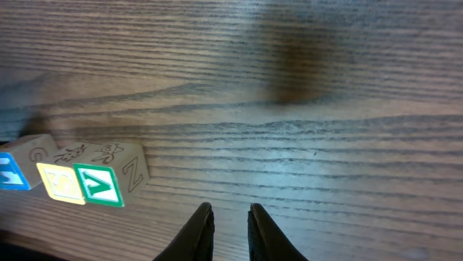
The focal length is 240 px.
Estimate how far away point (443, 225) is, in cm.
13.1
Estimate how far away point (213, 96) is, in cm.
13.4
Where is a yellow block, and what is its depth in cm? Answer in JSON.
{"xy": [58, 176], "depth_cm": 14.8}
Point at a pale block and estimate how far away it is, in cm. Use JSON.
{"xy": [31, 149], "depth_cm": 16.8}
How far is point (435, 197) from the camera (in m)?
0.126
